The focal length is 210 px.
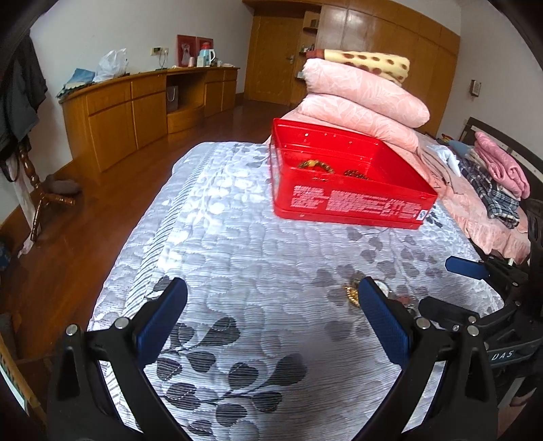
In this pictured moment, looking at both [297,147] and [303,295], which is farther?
[297,147]

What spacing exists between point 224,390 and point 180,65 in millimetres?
2716

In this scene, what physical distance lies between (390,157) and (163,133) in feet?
5.779

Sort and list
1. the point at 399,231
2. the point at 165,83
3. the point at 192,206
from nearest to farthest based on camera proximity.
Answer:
the point at 192,206
the point at 399,231
the point at 165,83

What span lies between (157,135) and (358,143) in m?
1.648

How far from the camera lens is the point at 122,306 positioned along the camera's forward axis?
5.39 inches

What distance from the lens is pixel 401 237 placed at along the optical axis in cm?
26.2

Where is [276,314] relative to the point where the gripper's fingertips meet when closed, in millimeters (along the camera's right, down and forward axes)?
(3, 41, 31)

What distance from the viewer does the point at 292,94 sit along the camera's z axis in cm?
330.6

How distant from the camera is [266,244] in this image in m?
0.221

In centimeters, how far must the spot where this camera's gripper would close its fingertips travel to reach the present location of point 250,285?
5.7

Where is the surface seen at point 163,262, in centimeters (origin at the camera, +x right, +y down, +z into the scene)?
(-10.6, 3.8, 18.1)

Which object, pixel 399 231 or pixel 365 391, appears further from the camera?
pixel 399 231

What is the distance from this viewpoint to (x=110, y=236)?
0.758 metres

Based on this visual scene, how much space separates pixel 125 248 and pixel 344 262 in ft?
0.793

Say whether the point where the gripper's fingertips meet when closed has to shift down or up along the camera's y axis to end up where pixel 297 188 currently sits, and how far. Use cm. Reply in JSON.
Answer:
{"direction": "up", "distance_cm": 7.2}

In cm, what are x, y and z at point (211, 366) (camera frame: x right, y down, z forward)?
(-4.5, 10.4, 12.0)

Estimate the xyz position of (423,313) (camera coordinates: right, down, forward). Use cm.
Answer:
(11.6, 7.0, 11.9)

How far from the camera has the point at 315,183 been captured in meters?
0.222

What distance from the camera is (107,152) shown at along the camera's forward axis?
40.14 inches

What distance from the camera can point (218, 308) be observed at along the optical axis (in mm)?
158

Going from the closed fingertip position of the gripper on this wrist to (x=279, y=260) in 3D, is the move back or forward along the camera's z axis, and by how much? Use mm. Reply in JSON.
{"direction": "forward", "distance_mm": 76}

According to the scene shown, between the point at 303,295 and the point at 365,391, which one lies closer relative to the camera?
the point at 365,391

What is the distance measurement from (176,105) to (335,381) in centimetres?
208.5

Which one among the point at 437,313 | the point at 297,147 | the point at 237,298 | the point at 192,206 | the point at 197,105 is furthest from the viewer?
the point at 197,105

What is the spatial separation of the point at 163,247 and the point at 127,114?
1469mm

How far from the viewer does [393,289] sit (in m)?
0.194
